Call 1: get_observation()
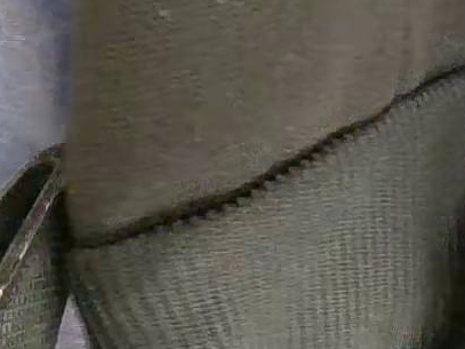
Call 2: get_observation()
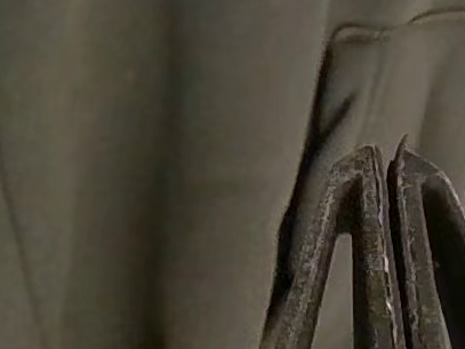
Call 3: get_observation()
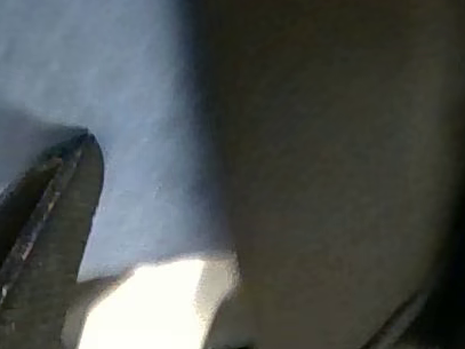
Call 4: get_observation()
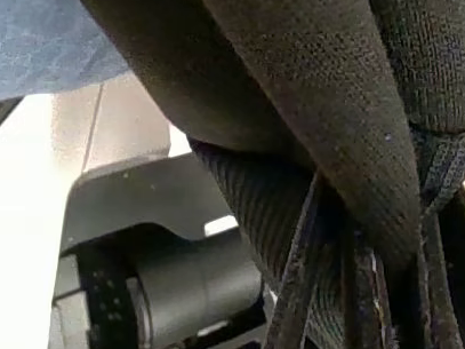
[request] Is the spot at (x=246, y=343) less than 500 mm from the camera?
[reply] No.
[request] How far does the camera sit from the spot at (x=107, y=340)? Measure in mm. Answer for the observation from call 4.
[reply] 655 mm.
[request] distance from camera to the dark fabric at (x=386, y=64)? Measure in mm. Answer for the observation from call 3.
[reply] 114 mm.
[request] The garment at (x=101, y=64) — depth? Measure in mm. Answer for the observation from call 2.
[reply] 188 mm.
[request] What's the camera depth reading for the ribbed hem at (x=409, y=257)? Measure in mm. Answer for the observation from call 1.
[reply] 108 mm.
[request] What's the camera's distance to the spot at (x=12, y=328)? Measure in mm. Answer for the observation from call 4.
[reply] 518 mm.
